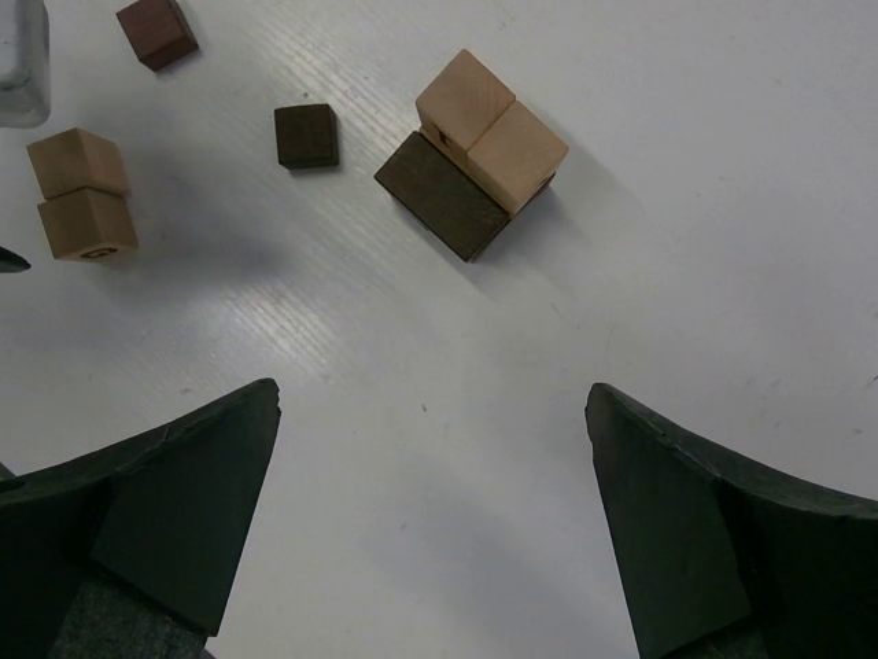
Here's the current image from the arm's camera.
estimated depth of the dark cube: 11in.
